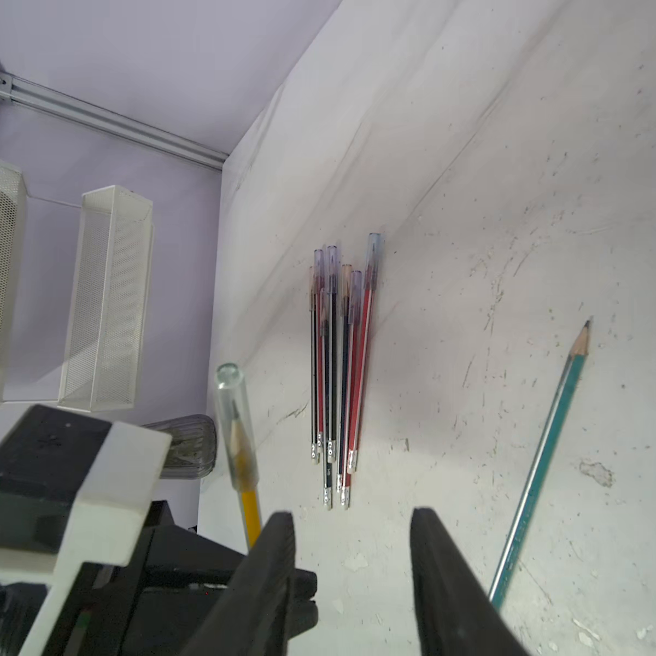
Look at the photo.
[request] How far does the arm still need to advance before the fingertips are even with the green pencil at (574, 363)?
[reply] 93 millimetres
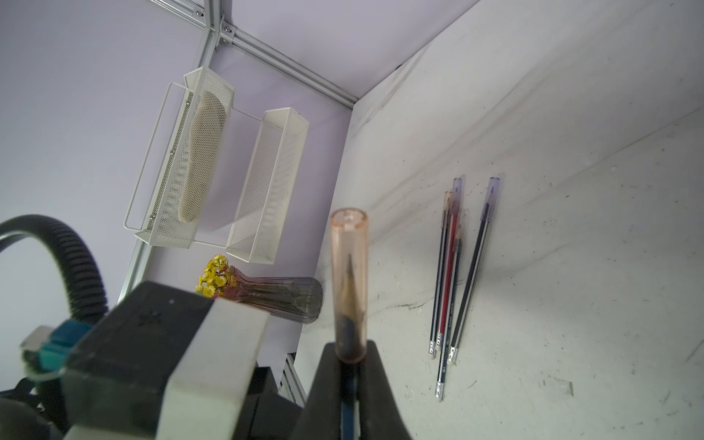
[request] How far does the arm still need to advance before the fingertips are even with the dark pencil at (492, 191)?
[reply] 195 millimetres
